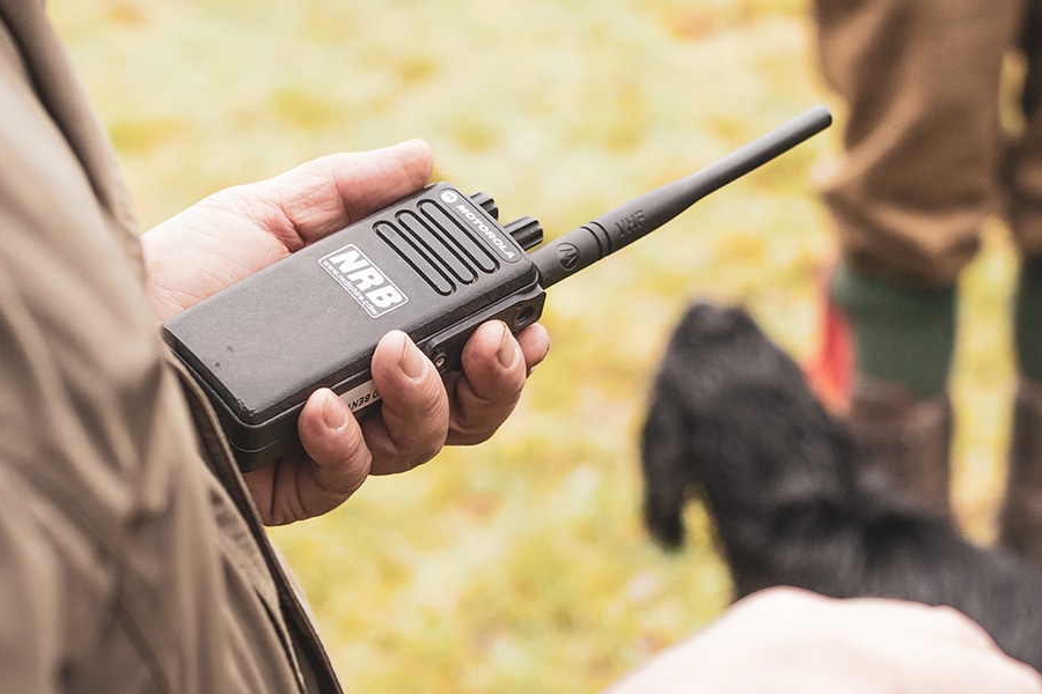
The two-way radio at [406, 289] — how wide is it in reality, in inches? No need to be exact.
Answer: 2 inches
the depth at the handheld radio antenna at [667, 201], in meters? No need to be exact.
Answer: 0.62 meters
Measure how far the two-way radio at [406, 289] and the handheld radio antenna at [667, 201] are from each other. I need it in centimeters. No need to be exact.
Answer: 12 centimeters
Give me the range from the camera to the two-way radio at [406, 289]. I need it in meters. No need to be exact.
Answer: 0.55 meters
